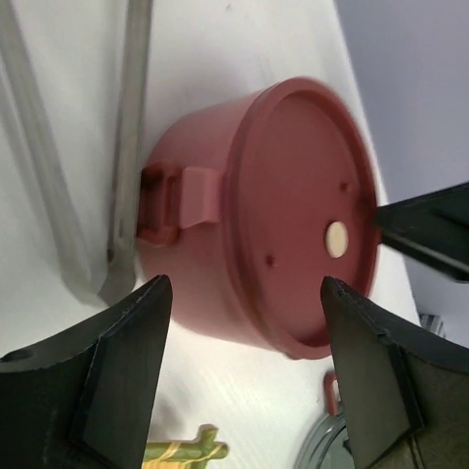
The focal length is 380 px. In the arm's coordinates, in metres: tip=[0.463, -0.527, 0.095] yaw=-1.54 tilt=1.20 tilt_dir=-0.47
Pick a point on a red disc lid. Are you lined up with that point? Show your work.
Red disc lid: at (301, 195)
Going straight down, the gripper lands at: (228, 286)
Offset right in the image ≈ 0.047 m
Offset up in the image ≈ 0.046 m
Image right, in the arm's axes = (cos(yaw), sin(yaw)) = (cos(-1.54), sin(-1.54)) = (0.031, -1.000)
Image up, in the arm's axes = (-sin(yaw), cos(yaw)) = (1.000, 0.031)
Move = offset right × image right + offset up × image up = 0.047 × (0.031, -1.000) + 0.046 × (1.000, 0.031) = (0.047, -0.046) m
Target = tip + move = (0.463, -0.527) + (0.047, -0.046) = (0.510, -0.573) m
Length of the move = √(0.047² + (-0.046)²) = 0.066 m
Lined up (within 0.02 m)? 0.066 ≥ 0.02, so no
